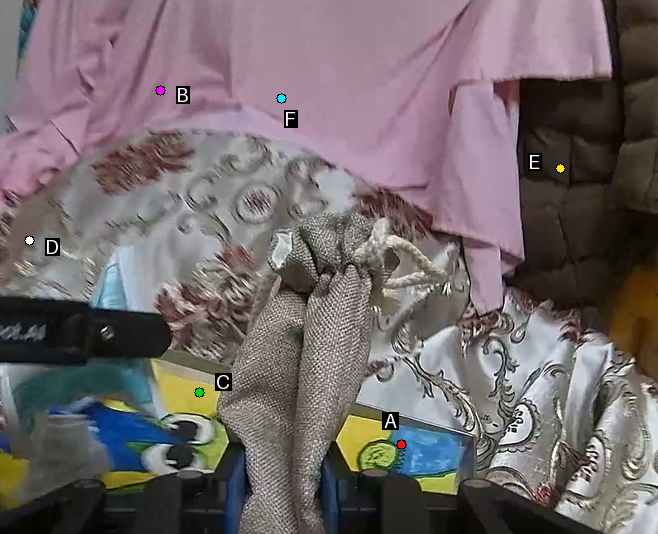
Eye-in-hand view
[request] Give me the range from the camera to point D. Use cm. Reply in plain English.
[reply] 52.8 cm, roughly.
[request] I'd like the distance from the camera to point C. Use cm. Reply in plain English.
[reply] Its depth is about 45.0 cm.
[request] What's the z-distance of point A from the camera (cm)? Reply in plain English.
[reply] It's 39.9 cm away.
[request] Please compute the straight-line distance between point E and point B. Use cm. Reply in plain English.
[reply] It's about 80.9 cm.
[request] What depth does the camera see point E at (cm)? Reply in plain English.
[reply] Approximately 63.5 cm.
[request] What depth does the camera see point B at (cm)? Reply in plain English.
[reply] Estimated at 94.4 cm.
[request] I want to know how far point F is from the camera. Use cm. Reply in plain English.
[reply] 90.3 cm from the camera.
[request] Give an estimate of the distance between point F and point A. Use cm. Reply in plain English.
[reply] Just about 72.7 cm.
